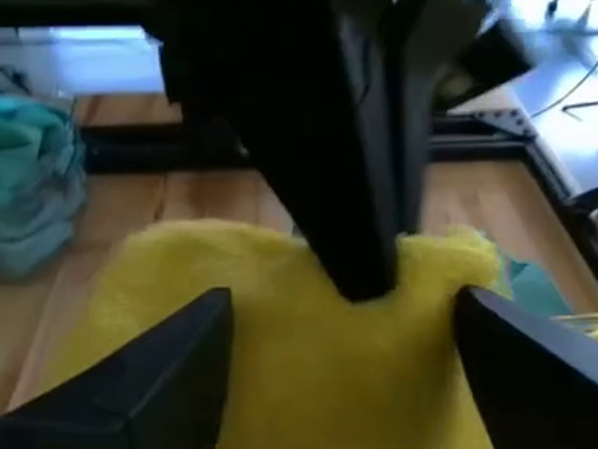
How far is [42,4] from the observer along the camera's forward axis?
840mm

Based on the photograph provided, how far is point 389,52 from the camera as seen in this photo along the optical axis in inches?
5.05

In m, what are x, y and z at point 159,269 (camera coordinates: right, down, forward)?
(-0.032, 0.010, 0.121)

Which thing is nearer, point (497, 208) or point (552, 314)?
point (552, 314)

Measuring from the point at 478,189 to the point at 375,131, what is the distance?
50.2cm

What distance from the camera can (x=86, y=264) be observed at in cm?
49.5

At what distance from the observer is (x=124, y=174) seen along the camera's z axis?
0.598 metres

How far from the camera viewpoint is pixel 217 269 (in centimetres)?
11.9

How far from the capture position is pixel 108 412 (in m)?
0.060

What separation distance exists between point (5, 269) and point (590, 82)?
122.59 inches

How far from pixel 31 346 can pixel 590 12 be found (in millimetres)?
4180

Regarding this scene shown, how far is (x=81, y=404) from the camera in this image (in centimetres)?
6.2

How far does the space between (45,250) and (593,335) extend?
0.435 meters

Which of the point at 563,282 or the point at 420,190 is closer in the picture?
the point at 420,190

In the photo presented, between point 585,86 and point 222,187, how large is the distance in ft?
9.325

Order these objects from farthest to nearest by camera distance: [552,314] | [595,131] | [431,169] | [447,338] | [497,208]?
[595,131] → [431,169] → [497,208] → [552,314] → [447,338]

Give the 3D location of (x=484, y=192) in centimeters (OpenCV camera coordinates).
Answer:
(20.5, -3.6, 57.5)

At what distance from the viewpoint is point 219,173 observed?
60.2 centimetres

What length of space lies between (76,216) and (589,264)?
1.677ft

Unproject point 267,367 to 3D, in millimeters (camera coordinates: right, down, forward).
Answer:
(-7, 31, 112)

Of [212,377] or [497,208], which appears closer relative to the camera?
[212,377]

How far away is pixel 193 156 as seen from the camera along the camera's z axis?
0.600 meters

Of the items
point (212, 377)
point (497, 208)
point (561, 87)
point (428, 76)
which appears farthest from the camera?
point (561, 87)
